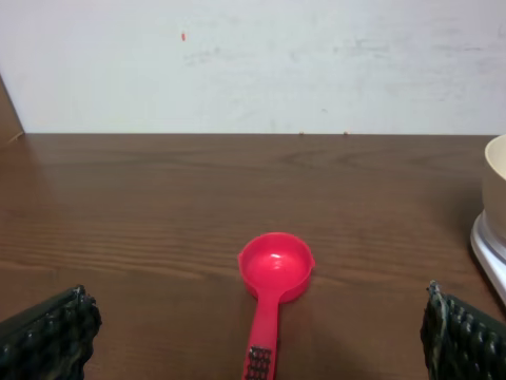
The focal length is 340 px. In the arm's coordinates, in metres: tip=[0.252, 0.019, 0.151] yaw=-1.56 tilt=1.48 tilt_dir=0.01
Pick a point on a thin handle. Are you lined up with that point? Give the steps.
Thin handle: at (261, 349)
Where the gripper would land if lowered vertically: below the picture
Gap right in the picture ≈ -0.006 m
Gap up in the picture ≈ 0.085 m
Picture right, in the arm's axes = (cos(yaw), sin(yaw)) = (cos(-1.56), sin(-1.56)) = (0.011, -1.000)
Picture up, in the arm's axes = (-sin(yaw), cos(yaw)) = (1.000, 0.011)
Move = gap right * picture right + gap up * picture up = -0.006 * (0.011, -1.000) + 0.085 * (1.000, 0.011) = (0.085, 0.007) m
Goal = tip + move = (0.252, 0.019) + (0.085, 0.007) = (0.337, 0.026) m
Length of the move = sqrt(0.085^2 + 0.007^2) = 0.085 m
Lined up (within 0.02 m)? 0.085 >= 0.02, so no
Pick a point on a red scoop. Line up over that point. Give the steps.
Red scoop: at (275, 258)
Where the gripper would land if lowered vertically: below the picture
Gap right in the picture ≈ 0.006 m
Gap up in the picture ≈ 0.175 m
Picture right, in the arm's axes = (cos(yaw), sin(yaw)) = (cos(-1.56), sin(-1.56)) = (0.011, -1.000)
Picture up, in the arm's axes = (-sin(yaw), cos(yaw)) = (1.000, 0.011)
Move = gap right * picture right + gap up * picture up = 0.006 * (0.011, -1.000) + 0.175 * (1.000, 0.011) = (0.175, -0.004) m
Goal = tip + move = (0.252, 0.019) + (0.175, -0.004) = (0.427, 0.015) m
Length of the move = sqrt(0.175^2 + (-0.004)^2) = 0.175 m
Already lined up (within 0.02 m)? 0.175 >= 0.02, so no
